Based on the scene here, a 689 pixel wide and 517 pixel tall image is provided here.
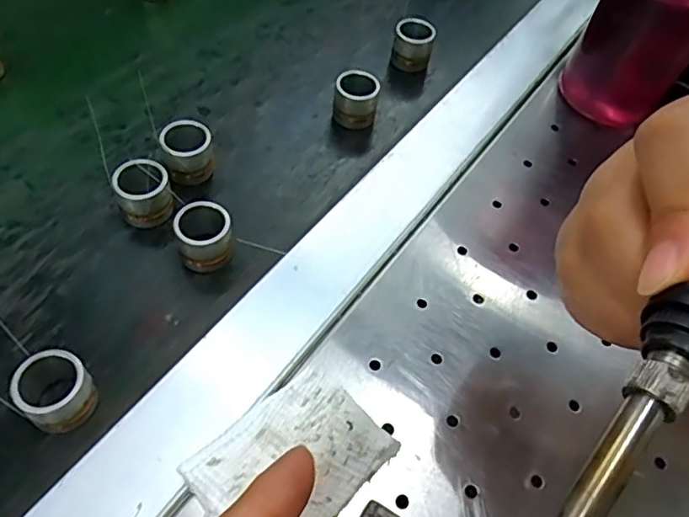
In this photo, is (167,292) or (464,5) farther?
(464,5)

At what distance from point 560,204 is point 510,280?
61 millimetres

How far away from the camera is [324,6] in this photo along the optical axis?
41.6 cm

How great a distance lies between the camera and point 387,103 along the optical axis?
354mm

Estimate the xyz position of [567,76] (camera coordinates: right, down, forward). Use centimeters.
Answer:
(14.2, -11.6, 37.3)

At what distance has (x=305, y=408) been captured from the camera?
0.231 metres

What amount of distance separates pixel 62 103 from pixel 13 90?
3.3 centimetres

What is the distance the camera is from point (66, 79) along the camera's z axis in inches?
13.45

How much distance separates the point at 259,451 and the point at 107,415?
65mm

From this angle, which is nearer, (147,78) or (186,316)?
(186,316)

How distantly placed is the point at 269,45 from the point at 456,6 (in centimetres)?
15.4

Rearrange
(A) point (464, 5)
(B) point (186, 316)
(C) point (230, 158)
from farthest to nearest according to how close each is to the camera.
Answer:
(A) point (464, 5) → (C) point (230, 158) → (B) point (186, 316)

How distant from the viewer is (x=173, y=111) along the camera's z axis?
333 mm

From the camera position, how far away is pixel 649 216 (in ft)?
0.482

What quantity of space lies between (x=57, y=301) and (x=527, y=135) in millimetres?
264

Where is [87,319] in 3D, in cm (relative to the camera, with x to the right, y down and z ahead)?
(-11.3, 2.7, 25.6)

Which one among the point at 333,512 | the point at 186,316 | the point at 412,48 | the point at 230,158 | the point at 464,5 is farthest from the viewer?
the point at 464,5

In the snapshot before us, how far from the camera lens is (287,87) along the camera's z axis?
14.20 inches

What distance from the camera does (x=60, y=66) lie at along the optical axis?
0.347 metres

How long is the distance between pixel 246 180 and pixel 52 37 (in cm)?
16.7

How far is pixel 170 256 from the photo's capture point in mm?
278

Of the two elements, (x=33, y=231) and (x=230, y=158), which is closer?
(x=33, y=231)

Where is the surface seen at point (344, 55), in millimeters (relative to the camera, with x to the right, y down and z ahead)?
(0, -132, 381)
